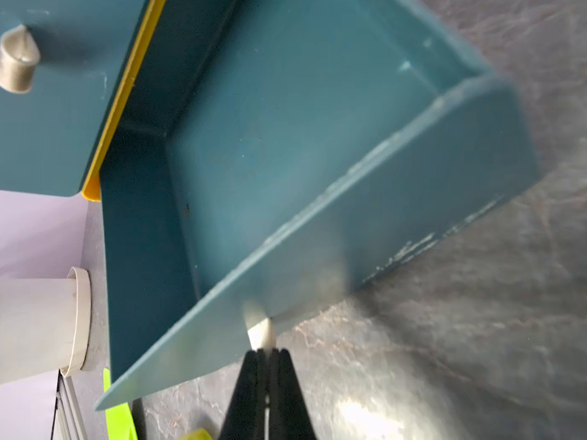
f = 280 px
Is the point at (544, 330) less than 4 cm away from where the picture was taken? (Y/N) N
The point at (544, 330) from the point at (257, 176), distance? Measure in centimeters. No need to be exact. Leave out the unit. 12
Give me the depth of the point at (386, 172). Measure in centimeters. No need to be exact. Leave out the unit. 5
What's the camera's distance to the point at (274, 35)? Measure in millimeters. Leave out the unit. 142
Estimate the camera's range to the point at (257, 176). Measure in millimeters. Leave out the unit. 148
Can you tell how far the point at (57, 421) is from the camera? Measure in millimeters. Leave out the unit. 506
